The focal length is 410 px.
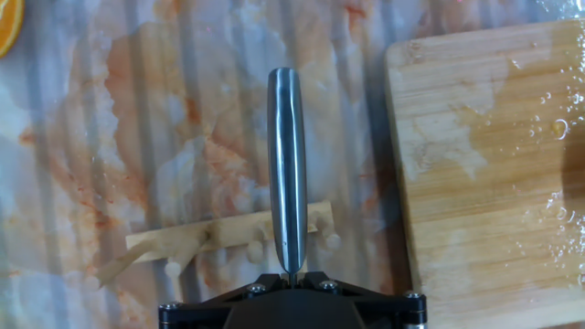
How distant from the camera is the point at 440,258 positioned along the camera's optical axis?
323mm

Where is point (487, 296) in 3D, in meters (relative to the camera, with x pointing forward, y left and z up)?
(0.325, -0.150, -0.099)

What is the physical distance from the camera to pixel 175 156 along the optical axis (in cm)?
32.8

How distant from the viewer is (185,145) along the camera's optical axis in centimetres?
32.8

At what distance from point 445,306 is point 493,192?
3.80 inches

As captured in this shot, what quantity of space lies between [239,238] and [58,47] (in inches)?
8.09

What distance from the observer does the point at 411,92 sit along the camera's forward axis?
0.319m

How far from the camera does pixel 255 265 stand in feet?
1.093

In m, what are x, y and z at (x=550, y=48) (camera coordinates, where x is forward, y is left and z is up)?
(0.323, -0.199, 0.095)

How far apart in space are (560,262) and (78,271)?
38.2 cm

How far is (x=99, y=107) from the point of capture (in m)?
0.325

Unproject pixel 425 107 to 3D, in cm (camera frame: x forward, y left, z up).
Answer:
(32.0, -10.0, 4.9)

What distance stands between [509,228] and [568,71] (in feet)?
0.430

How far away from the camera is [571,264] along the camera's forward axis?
0.328 meters

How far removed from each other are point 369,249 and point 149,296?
0.595 feet

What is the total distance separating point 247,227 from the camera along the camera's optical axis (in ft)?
1.074

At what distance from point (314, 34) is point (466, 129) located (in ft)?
0.462

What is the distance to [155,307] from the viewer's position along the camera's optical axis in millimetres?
332
